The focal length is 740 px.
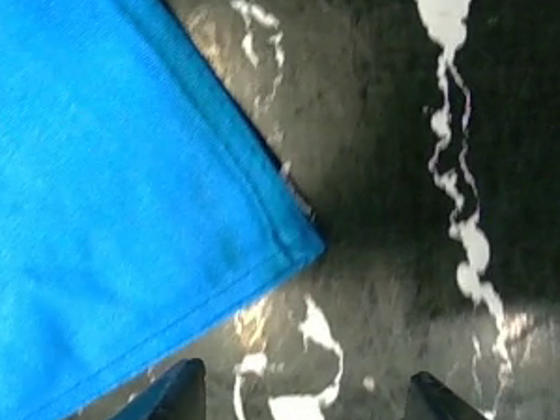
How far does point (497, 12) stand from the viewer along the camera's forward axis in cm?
13.4

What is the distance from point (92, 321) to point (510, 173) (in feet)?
0.349

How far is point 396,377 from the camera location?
6.62 inches

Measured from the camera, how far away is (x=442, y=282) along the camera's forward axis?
0.156 metres

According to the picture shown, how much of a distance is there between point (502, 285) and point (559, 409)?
0.034 m

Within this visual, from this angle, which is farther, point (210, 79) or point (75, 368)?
point (75, 368)

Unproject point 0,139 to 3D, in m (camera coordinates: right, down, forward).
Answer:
(-0.063, -0.015, 0.170)

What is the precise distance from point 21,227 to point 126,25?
5.8 centimetres

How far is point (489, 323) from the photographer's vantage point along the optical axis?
0.157 meters

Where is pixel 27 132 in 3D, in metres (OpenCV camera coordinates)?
(-0.056, -0.017, 0.167)

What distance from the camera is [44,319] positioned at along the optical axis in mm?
188

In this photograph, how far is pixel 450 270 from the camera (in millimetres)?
155

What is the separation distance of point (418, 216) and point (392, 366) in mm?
38

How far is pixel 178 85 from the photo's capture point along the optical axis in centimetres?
15.4

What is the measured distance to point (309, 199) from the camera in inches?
6.19

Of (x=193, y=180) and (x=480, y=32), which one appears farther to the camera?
(x=193, y=180)

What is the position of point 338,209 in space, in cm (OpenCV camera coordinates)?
(1.2, 0.0, 15.6)

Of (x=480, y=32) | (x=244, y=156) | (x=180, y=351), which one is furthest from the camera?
(x=180, y=351)

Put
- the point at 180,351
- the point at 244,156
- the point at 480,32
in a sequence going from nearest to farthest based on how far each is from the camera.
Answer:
the point at 480,32, the point at 244,156, the point at 180,351

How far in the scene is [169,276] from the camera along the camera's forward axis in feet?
0.565

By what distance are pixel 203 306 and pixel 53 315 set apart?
0.043m

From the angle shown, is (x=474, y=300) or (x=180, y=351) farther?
(x=180, y=351)
